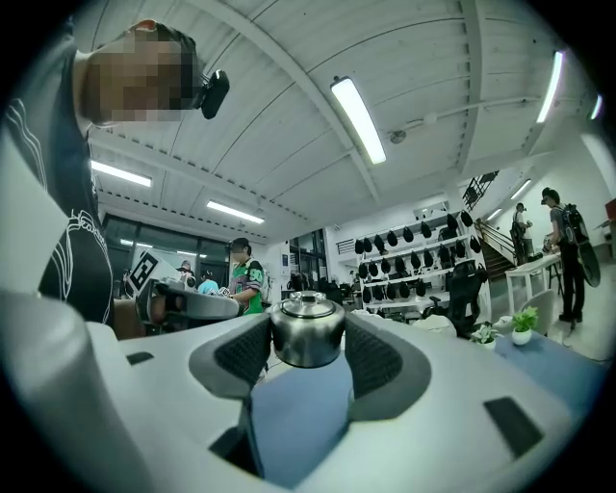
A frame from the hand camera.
Say the depth of the point at (173, 256). (in feet) Just the number.
Answer:
9.6
In this picture, how far from the camera is the point at (389, 147) (feet)? Just the number.
Answer:
5.9
What's the range from the camera to the point at (270, 232) (feet)? Just the number.
Answer:
15.0
